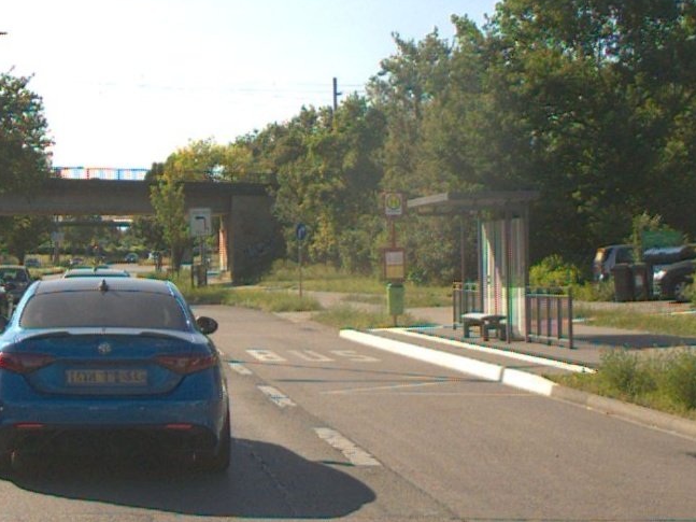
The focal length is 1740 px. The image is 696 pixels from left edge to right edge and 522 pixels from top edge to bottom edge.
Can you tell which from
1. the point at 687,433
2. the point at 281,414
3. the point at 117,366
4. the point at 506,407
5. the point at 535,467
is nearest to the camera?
the point at 117,366

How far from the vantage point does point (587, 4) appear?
6246 centimetres

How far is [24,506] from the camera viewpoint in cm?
1108

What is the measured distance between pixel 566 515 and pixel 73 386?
327 cm

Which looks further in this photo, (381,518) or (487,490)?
(487,490)

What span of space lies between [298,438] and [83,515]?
5070 mm

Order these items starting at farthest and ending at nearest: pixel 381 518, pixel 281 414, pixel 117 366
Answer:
1. pixel 281 414
2. pixel 117 366
3. pixel 381 518

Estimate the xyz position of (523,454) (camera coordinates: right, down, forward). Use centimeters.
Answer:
(144, 153, 1469)

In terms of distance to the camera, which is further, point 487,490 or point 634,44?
point 634,44

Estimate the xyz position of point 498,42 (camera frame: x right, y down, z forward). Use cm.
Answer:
(558, -778, 6616)

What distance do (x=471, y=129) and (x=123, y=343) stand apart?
172 feet

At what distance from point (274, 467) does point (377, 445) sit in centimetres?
183

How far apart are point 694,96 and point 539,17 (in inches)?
259

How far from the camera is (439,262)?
69.5 meters

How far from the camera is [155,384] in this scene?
1170cm

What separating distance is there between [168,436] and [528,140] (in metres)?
54.1

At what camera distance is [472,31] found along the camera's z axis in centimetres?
6500

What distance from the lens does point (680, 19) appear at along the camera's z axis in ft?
211

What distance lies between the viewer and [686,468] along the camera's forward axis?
552 inches

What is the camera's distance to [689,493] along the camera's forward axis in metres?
12.5

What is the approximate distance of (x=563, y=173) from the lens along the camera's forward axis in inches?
2424

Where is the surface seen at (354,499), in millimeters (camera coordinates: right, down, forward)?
(37, 1529, 11758)
